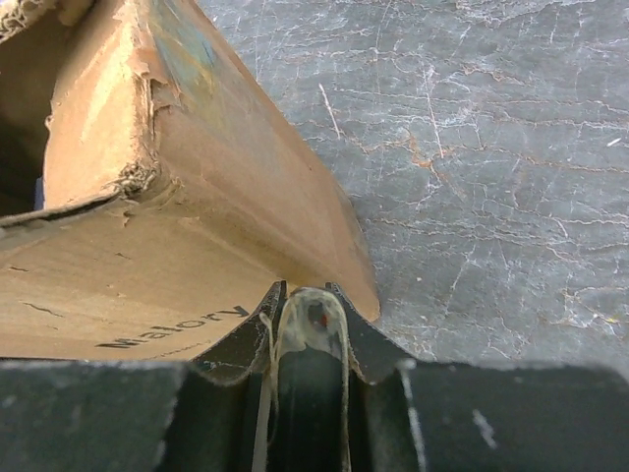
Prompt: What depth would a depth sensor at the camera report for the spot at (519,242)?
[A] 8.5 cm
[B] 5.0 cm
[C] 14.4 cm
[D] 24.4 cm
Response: D

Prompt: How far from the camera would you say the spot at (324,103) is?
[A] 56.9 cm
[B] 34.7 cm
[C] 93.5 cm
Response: B

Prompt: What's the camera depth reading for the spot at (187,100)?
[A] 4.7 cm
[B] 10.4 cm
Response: B

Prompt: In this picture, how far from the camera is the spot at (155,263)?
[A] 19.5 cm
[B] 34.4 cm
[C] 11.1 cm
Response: C

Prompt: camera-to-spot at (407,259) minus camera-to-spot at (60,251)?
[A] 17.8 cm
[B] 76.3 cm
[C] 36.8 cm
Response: A

